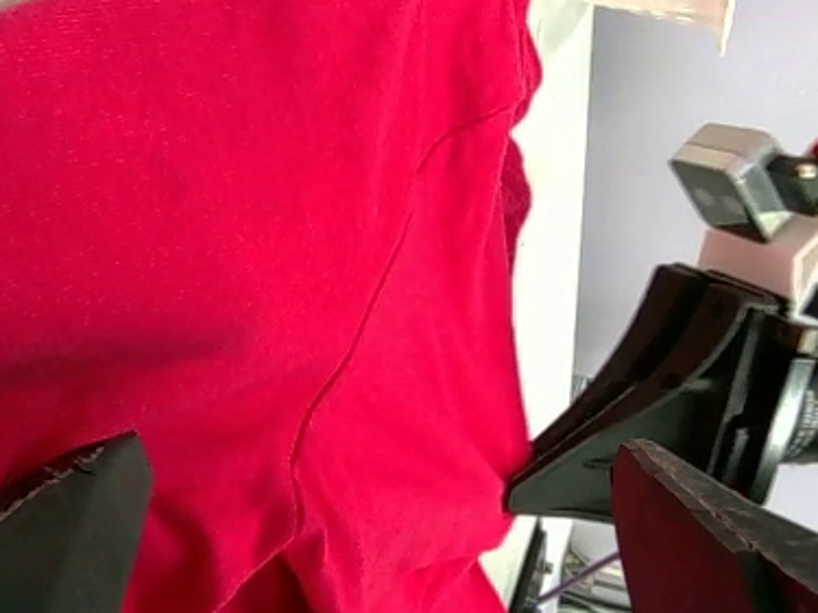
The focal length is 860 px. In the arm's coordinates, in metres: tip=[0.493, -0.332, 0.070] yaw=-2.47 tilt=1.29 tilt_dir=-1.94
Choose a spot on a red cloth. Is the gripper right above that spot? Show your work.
Red cloth: pixel (195, 199)
Spot straight below the gripper: (157, 420)
Error right in the picture ≈ 0.015 m
Error up in the picture ≈ 0.040 m
Picture right, in the arm's axes = (cos(yaw), sin(yaw)) = (cos(-2.47), sin(-2.47)) = (-0.783, -0.622)
Picture up, in the arm's axes = (-sin(yaw), cos(yaw)) = (0.622, -0.783)
Move = error right × picture right + error up × picture up = 0.015 × (-0.783, -0.622) + 0.040 × (0.622, -0.783) = (0.013, -0.041) m
Goal = tip + move = (0.493, -0.332) + (0.013, -0.041) = (0.506, -0.373) m
Length of the move = √(0.013² + (-0.041)²) = 0.043 m
Lined up (within 0.02 m)? 0.043 ≥ 0.02, so no
